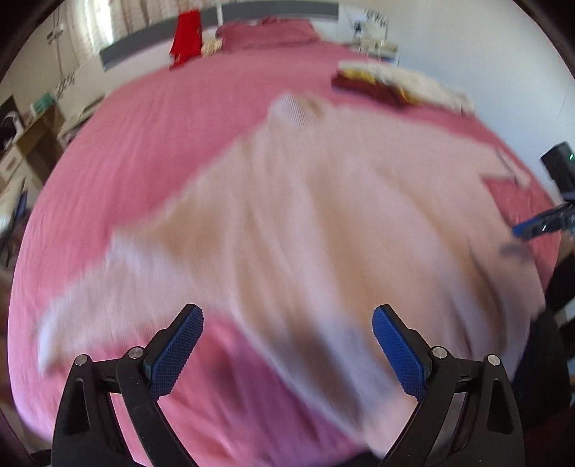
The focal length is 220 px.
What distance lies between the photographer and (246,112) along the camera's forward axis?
15.30 inches

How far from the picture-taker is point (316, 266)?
0.700 ft

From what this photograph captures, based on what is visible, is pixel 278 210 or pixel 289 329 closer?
pixel 289 329

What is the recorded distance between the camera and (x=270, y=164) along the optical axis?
29.3cm

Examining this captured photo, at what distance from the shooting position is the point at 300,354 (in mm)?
173

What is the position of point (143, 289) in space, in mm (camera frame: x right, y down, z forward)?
(-161, 52, 207)

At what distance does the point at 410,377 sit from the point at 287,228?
0.631ft

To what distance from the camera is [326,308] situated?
0.630 feet

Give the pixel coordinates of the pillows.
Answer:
(270, 32)

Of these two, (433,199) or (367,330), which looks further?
(433,199)

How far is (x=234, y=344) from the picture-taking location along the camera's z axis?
0.180 metres

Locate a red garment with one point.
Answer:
(185,35)

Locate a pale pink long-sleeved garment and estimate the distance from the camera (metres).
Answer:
[323,216], 0.245 metres

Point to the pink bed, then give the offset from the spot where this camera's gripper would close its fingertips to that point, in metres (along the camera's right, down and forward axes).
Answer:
[161, 144], offset (-0.246, -0.230, 0.220)

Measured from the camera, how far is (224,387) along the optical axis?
0.160 metres

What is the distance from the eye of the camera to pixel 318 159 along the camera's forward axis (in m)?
0.297

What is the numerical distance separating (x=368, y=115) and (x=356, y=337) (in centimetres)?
42.3

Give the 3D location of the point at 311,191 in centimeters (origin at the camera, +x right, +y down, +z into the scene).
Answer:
(3.0, -6.4, 26.5)

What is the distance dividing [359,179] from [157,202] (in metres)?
0.282

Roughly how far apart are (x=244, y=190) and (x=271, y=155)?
7.9 centimetres

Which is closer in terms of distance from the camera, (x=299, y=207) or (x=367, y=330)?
(x=367, y=330)
